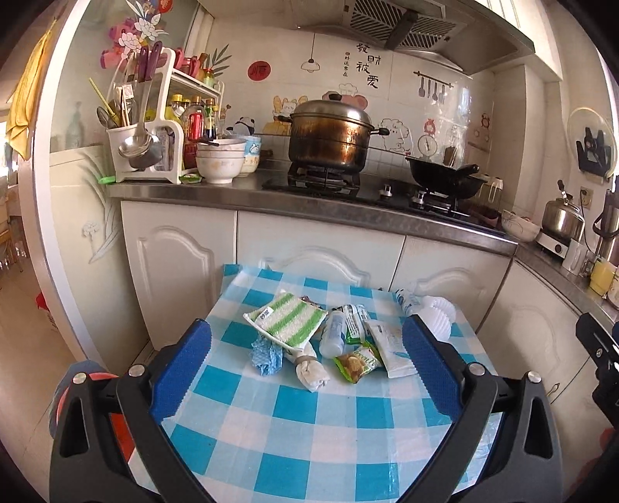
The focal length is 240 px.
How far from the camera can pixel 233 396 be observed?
268 millimetres

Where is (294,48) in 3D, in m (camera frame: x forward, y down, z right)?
(0.759, -0.901, -0.050)

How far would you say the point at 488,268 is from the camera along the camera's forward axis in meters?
0.559

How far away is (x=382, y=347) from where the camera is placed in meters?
0.366

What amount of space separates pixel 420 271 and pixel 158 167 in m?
0.751

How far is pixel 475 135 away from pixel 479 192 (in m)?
0.320

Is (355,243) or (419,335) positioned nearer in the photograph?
(419,335)

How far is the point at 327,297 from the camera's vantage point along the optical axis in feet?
1.740

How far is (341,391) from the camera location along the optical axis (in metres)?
0.305

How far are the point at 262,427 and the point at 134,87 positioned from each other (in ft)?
2.453

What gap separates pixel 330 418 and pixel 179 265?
0.562 m

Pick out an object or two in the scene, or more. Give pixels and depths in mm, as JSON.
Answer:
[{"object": "small white plastic bottle", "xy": [334, 334], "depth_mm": 364}, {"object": "scorched steel pot", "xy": [329, 136], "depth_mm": 600}, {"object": "twisted off-white wad", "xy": [309, 371], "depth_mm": 300}, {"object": "flat white pouch", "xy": [390, 348], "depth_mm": 373}, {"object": "desk", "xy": [309, 445], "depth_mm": 220}, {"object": "crinkled green snack wrapper", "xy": [356, 363], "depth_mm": 336}]

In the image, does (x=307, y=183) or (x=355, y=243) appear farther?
(x=307, y=183)

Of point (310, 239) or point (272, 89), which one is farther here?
point (272, 89)

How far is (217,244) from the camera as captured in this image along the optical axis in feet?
1.901

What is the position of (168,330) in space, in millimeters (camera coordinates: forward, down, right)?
(733, 285, -504)

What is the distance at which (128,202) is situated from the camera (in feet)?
1.786

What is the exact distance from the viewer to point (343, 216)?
506 mm
